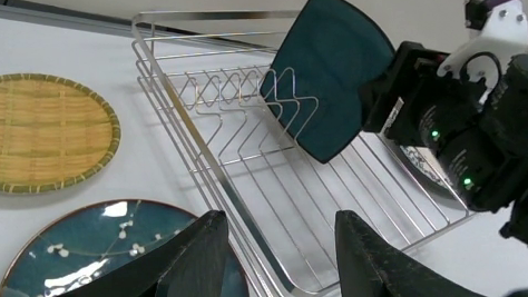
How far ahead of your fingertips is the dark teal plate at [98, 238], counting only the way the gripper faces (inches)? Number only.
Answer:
5.4
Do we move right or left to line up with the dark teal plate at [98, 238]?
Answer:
left
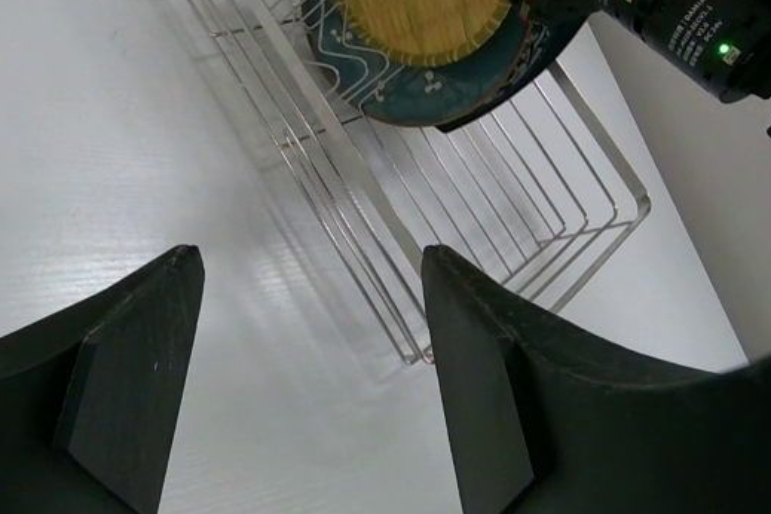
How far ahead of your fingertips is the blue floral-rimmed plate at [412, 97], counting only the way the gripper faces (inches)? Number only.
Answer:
10.8
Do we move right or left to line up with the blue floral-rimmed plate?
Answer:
right
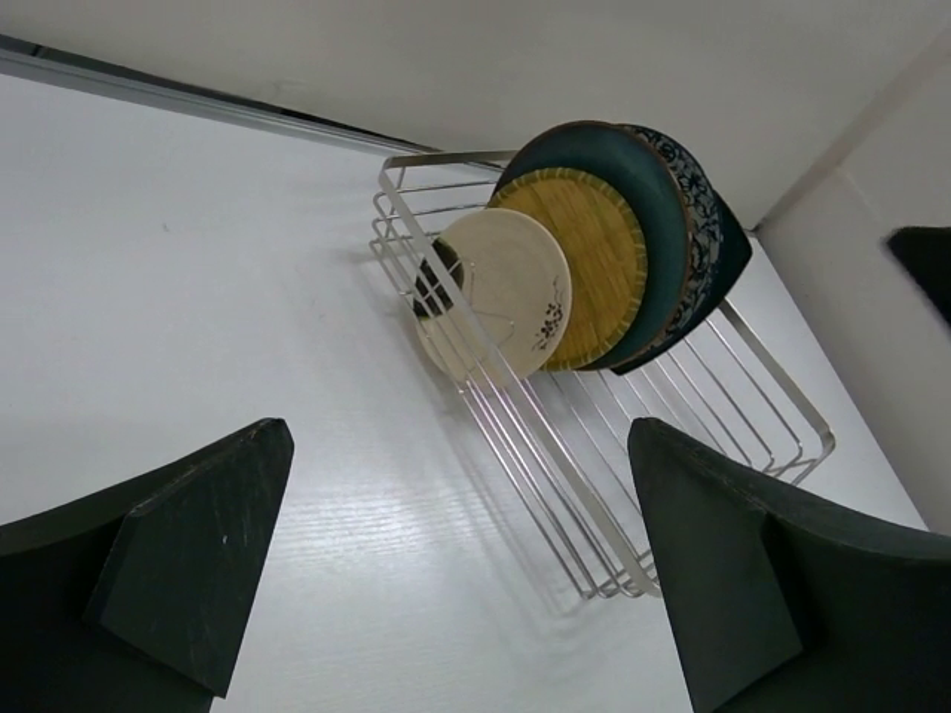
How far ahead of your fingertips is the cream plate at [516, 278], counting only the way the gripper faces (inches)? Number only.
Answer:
10.9
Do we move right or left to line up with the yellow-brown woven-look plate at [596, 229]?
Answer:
right
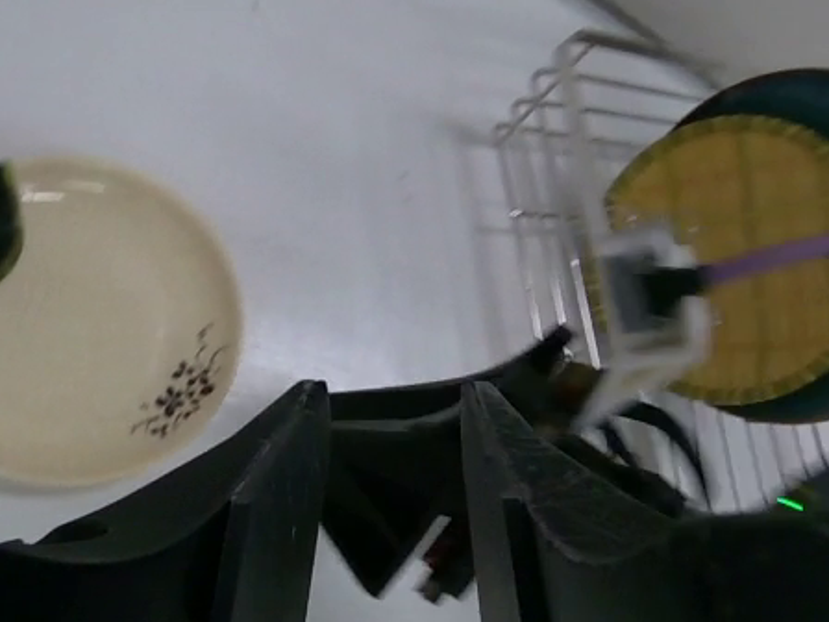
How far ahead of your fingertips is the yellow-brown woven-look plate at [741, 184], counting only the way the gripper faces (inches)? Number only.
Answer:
10.2
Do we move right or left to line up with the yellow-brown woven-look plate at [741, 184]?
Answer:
right
